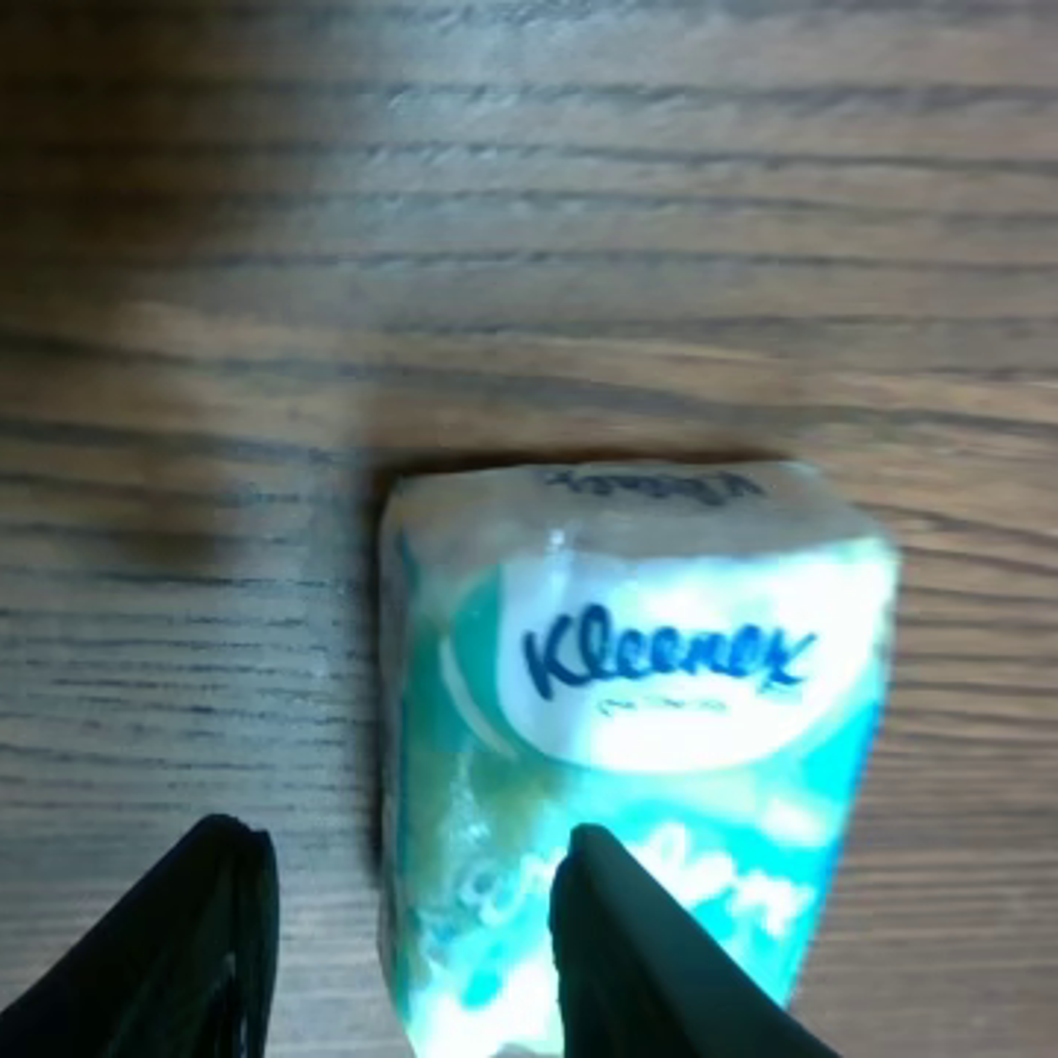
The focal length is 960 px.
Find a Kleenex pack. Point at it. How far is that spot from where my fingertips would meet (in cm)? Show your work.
Where the fingertips would meet: at (395, 869), depth ≈ 9.5 cm
Kleenex pack: at (642, 603), depth ≈ 9.1 cm
Forward = object depth - fingertip depth = 9.1 - 9.5 = -0.4 cm
Right of the fingertips ≈ 2.3 cm
Down from the fingertips ≈ -2.7 cm
Straight-line distance = sqrt(forward^2 + right^2 + down^2) = sqrt((-0.4)^2 + 2.3^2 + (-2.7)^2) = 3.6 cm
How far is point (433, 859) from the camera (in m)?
0.104
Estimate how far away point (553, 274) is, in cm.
10.1
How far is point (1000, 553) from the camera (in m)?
0.130
